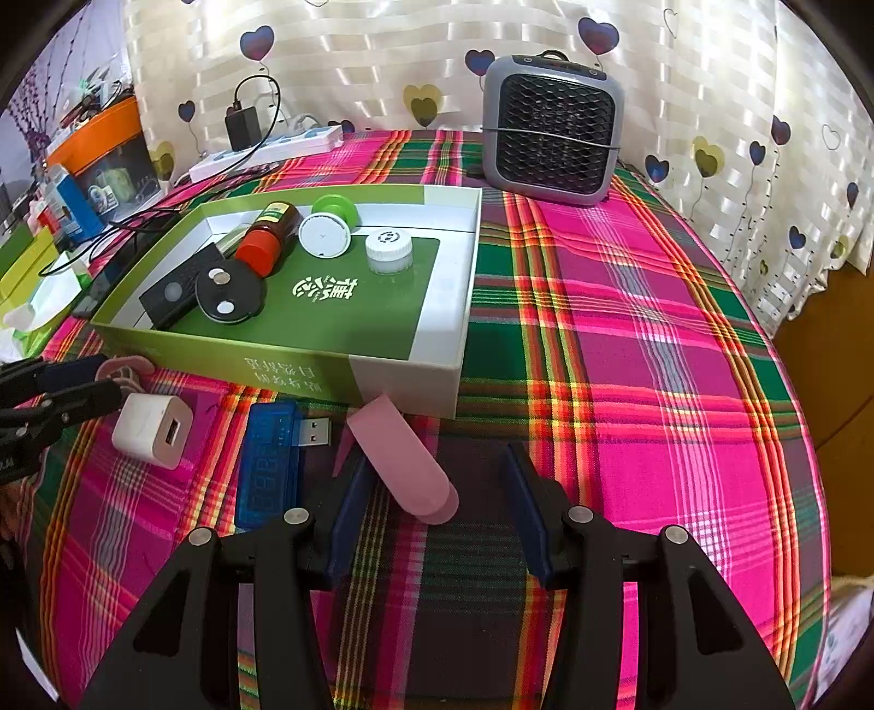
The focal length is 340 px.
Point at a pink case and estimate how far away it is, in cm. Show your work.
Position in the image: (405, 459)
Edges: (381, 479), (427, 448)
Size in the image = √((427 - 381)² + (479 - 448)²) = 55 px
Actual size ≈ 1.7 cm
Depth = focal length × actual size / size in the image = 340 × 1.7 / 55 = 10.5 cm
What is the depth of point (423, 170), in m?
0.306
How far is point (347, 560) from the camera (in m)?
0.074
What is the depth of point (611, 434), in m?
0.129
